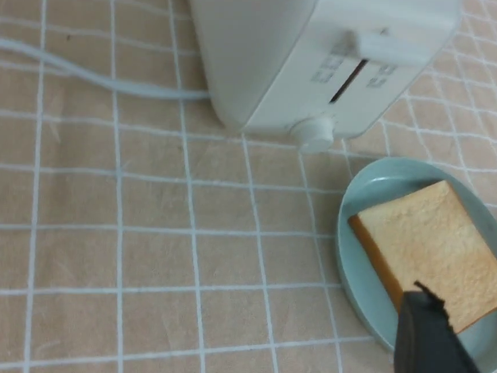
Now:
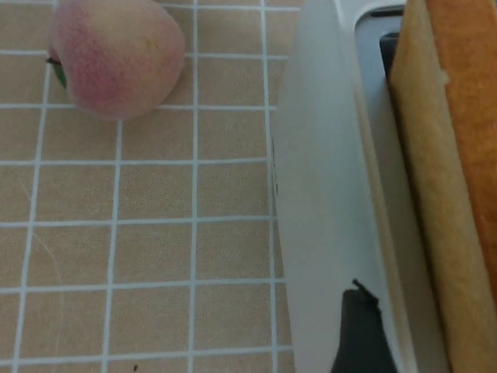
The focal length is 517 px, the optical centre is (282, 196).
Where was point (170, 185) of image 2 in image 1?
out of view
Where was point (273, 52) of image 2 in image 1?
out of view
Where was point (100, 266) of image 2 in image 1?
out of view
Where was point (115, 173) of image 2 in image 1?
out of view
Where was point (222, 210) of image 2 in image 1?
out of view
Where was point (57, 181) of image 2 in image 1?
out of view
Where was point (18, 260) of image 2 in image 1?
out of view
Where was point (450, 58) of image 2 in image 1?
out of view
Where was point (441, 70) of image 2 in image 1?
out of view
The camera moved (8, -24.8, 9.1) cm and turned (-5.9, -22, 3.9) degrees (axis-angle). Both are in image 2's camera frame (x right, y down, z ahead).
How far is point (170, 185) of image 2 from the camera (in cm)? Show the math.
In image 1: out of view, so can't triangulate
Depth by eye ≈ 32.5 cm
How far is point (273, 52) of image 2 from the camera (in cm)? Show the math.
In image 1: out of view, so can't triangulate
Depth by eye ≈ 36.8 cm
